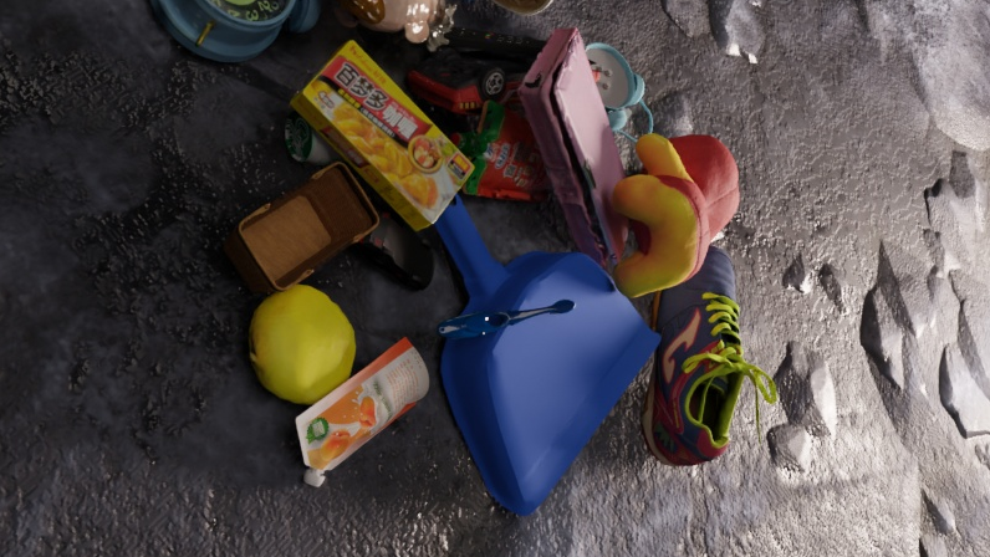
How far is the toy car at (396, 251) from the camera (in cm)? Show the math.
Opposite edges: (368, 233), (431, 280)
True span ≈ 6.7 cm
Span in the image = √((431 - 368)² + (280 - 233)²) = 79 px
Focal length ≈ 1140 px
Distance from the camera = focal length · true span / span in the image = 1140 · 6.7 / 79 = 96.7 cm
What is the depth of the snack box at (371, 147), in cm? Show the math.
Opposite edges: (318, 71), (448, 206)
True span ≈ 15.4 cm
Span in the image = √((448 - 318)² + (206 - 71)²) = 187 px
Distance from the camera = focal length · true span / span in the image = 1140 · 15.4 / 187 = 93.9 cm
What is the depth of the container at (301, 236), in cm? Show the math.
Opposite edges: (236, 270), (365, 191)
True span ≈ 12.0 cm
Span in the image = √((365 - 236)² + (270 - 191)²) = 151 px
Distance from the camera = focal length · true span / span in the image = 1140 · 12.0 / 151 = 90.6 cm
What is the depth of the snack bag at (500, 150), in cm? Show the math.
Opposite edges: (499, 102), (499, 199)
True span ≈ 8.9 cm
Span in the image = 199 - 102 = 97 px
Distance from the camera = focal length · true span / span in the image = 1140 · 8.9 / 97 = 104.6 cm
